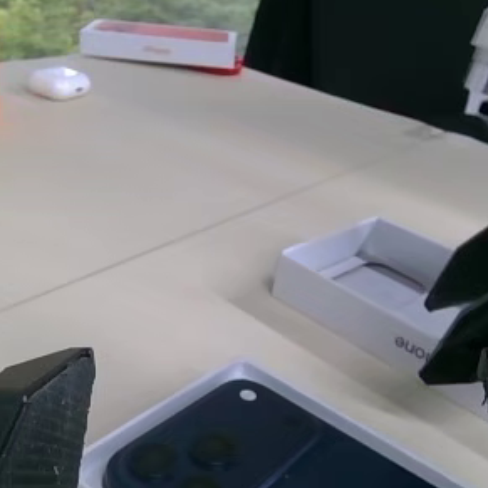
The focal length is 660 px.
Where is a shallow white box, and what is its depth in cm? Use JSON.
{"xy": [181, 46], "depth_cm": 70.3}
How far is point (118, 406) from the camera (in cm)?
23.8
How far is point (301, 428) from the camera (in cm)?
22.4
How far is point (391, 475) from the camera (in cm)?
21.1
